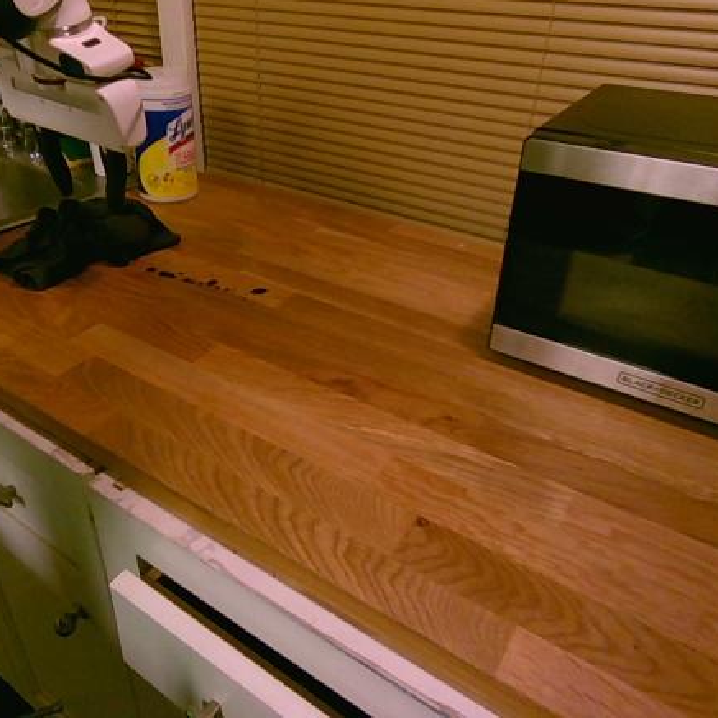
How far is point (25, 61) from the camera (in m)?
0.663
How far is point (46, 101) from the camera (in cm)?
72.1
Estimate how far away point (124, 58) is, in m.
0.662
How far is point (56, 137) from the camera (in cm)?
77.9
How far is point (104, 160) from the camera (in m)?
0.734
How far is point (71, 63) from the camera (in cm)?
64.4
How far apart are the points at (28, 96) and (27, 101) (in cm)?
0.9
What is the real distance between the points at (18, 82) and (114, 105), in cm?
15.6
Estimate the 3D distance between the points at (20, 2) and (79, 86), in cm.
11.3
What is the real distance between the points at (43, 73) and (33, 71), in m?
0.012
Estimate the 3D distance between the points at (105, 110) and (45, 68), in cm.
7.1
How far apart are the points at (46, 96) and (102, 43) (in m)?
0.104
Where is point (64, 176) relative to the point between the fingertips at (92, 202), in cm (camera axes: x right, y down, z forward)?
-3.4, -3.3, -0.1
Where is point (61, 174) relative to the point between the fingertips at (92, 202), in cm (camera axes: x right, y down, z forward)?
-3.7, -3.3, -0.7
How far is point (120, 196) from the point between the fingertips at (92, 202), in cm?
5.7
